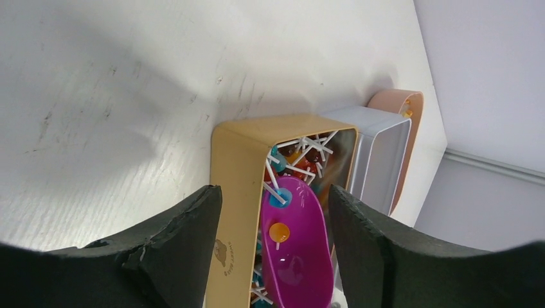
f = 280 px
How far is the spot at pixel (128,222) from me, looking through this camera?
Answer: I'd estimate 167 mm.
Distance of the spot at pixel (391,25) relative to the spot at pixel (112,70)?
Answer: Somewhere around 316 mm.
Which is more close to camera, the spot at pixel (379,43) or the spot at pixel (112,70)?
Answer: The spot at pixel (112,70), I think.
I need the actual distance from the spot at pixel (379,43) to the spot at pixel (312,153), not the on-screen one.
Answer: Just about 174 mm.
